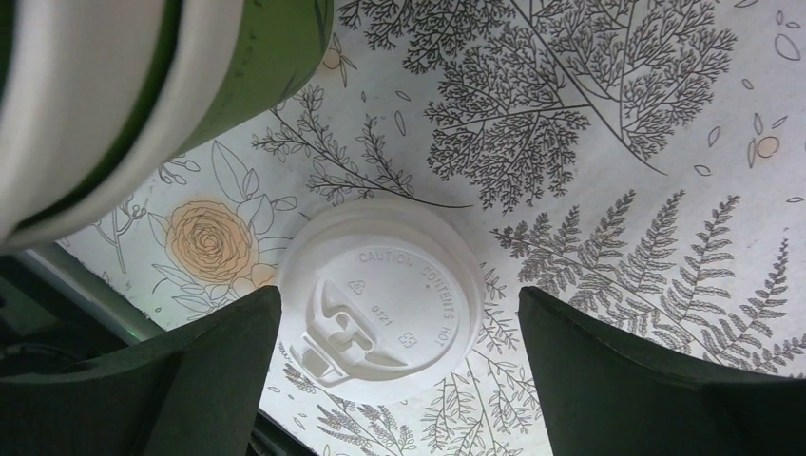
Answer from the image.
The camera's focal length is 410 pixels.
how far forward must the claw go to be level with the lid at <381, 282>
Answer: Still 6 mm.
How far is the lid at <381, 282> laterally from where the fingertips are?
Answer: It's 7 mm to the left.
